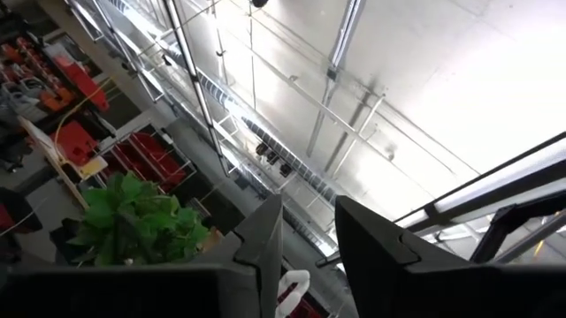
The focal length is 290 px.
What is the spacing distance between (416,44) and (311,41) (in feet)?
3.48

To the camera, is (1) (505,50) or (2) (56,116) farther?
(2) (56,116)

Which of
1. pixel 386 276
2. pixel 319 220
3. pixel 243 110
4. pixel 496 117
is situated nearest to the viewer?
pixel 386 276

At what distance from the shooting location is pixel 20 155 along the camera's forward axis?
2.69 m

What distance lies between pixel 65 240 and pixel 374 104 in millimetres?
2954

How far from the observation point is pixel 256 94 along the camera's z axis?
424.0 cm

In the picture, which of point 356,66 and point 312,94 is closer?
point 356,66

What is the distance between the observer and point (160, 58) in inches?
200.68

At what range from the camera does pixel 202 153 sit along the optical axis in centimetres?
553.4

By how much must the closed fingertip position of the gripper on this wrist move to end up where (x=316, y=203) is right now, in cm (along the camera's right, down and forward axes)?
(53.1, 71.4, 491.4)

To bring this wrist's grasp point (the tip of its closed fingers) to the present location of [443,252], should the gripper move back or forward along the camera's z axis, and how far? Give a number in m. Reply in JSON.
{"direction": "back", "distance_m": 0.045}

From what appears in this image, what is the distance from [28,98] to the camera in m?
2.32

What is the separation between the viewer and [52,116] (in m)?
2.47

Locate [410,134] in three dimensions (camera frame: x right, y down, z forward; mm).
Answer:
(1189, -257, 2701)

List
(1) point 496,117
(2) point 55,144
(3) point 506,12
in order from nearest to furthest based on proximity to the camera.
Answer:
(3) point 506,12 → (1) point 496,117 → (2) point 55,144

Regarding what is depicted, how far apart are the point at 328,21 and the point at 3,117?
2.83 meters

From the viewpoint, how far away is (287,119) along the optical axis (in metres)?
4.14

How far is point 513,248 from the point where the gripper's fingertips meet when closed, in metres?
0.83

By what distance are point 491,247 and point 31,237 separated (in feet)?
10.44

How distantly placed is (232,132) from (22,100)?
3.21 meters

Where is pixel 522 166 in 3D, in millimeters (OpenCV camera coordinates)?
(1059, 21, 1264)

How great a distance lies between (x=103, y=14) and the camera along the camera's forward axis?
502.2 centimetres

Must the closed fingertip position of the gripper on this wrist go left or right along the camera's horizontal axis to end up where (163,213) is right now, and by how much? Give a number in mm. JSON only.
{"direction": "left", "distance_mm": 199}

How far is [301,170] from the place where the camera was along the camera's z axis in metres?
4.56

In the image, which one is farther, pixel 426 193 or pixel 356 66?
pixel 426 193

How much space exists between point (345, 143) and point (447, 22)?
6.299 feet

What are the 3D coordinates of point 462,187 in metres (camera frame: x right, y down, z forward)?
(1.042, 0.153, 1.673)
